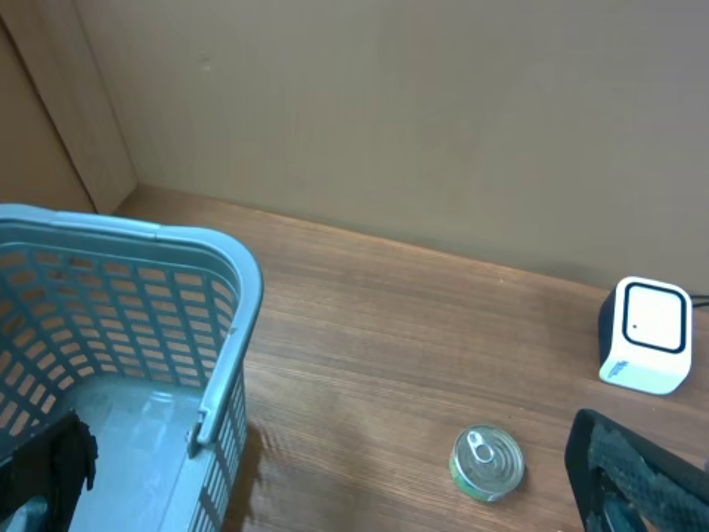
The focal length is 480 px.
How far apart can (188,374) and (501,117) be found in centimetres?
48.9

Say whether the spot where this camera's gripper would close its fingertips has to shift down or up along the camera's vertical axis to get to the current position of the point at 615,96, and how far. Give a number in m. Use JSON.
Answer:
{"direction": "up", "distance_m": 0.222}

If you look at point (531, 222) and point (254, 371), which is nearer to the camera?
point (254, 371)

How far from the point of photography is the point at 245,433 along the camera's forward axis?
549mm

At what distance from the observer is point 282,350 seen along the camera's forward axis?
65.1 cm

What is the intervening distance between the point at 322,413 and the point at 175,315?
0.233 meters

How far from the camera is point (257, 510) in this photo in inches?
20.39

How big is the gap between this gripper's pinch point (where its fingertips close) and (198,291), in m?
0.362

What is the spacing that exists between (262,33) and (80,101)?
0.308 meters

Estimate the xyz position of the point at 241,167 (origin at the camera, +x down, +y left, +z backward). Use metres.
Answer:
(-0.162, 0.188, -0.783)

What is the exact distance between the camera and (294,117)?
68.0 cm

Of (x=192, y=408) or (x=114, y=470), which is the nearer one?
(x=114, y=470)

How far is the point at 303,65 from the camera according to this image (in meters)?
0.617

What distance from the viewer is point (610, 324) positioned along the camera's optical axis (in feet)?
2.059

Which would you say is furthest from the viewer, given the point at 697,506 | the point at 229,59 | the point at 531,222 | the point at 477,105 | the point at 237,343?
the point at 531,222

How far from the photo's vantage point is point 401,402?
1.995 ft

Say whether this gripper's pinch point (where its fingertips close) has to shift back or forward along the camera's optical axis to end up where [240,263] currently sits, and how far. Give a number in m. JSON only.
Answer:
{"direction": "forward", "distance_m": 0.280}

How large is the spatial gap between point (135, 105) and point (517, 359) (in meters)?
0.690

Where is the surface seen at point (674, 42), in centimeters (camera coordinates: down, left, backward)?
(-22.3, -31.8, -49.1)

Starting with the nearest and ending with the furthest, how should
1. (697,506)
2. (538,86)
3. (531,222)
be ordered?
(697,506) < (538,86) < (531,222)

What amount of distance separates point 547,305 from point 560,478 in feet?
0.817

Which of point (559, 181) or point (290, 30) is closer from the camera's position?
point (290, 30)

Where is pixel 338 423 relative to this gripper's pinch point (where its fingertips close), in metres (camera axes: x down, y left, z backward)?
(0.159, 0.014, -0.492)

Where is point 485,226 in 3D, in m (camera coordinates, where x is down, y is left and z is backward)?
(-0.059, -0.197, -0.738)

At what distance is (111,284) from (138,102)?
1.365ft

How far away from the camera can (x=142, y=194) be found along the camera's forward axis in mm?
857

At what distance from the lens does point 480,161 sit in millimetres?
655
